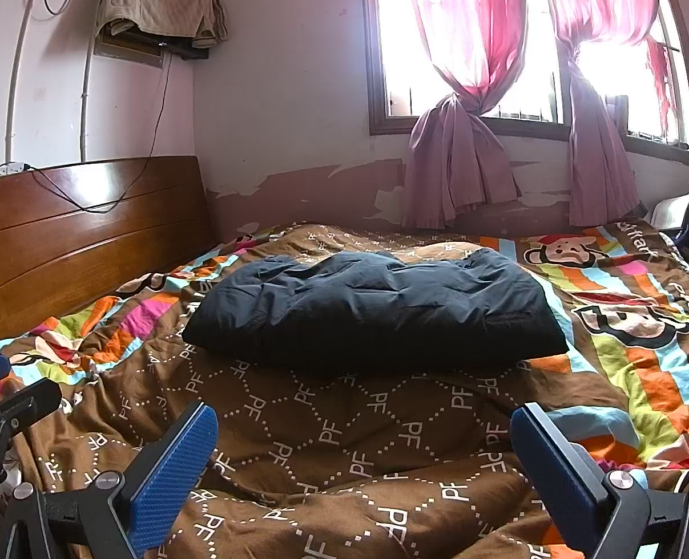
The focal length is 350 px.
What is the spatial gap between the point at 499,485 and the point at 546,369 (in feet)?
0.646

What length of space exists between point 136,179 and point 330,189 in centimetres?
84.5

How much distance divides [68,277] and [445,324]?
1093 mm

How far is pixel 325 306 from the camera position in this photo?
459mm

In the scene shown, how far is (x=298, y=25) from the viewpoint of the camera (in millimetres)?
1343

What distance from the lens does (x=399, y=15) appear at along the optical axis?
48.36 inches

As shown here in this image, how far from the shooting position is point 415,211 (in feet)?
4.626

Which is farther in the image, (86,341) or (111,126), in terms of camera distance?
(111,126)

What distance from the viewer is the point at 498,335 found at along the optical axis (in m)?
0.391

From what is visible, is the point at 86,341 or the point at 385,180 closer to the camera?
the point at 86,341

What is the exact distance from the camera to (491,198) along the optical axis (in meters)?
1.320

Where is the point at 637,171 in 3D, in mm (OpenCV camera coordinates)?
(1324, -534, 1135)

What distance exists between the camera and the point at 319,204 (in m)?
1.579

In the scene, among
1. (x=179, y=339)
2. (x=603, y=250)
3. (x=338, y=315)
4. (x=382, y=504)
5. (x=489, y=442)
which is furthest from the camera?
(x=603, y=250)

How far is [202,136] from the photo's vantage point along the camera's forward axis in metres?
1.597

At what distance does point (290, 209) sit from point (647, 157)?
1740 mm

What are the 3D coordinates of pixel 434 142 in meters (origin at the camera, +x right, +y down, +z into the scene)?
(0.355, -0.563, 1.318)

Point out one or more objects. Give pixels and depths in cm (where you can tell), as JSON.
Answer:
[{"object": "dark navy padded garment", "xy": [375, 307], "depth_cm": 44.4}, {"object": "brown patterned duvet", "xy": [346, 456], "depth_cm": 36.7}, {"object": "cloth", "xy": [159, 4]}]
